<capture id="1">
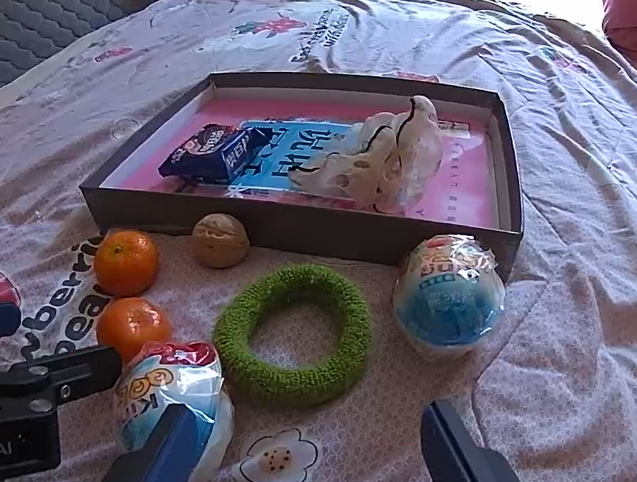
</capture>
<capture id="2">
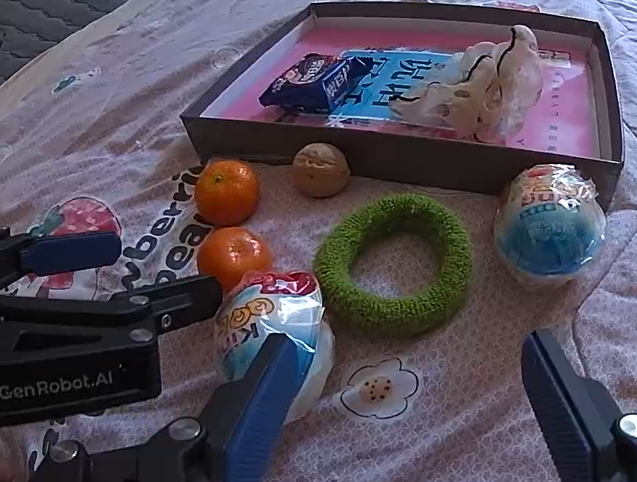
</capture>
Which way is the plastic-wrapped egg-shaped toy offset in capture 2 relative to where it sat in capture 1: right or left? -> right
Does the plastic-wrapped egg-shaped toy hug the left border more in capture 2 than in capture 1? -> no
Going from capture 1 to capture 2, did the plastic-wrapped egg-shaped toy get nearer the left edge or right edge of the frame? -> right edge
